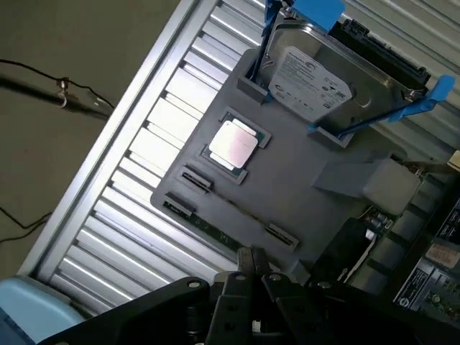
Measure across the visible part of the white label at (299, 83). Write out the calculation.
True size ~ 6.3 cm
Endpoints: (274, 66), (336, 109)
Apparent size = sqrt((336 - 274)**2 + (109 - 66)**2) = 75 px
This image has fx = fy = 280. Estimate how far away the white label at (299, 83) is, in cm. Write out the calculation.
Depth = focal length * true size / apparent size = 280 * 6.3 / 75 = 23.5 cm
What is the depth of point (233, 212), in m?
0.32
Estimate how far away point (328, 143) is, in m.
0.29
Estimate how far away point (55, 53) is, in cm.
119.6
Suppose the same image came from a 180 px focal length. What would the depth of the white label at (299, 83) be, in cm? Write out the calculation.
Depth = focal length * true size / apparent size = 180 * 6.3 / 75 = 15.1 cm
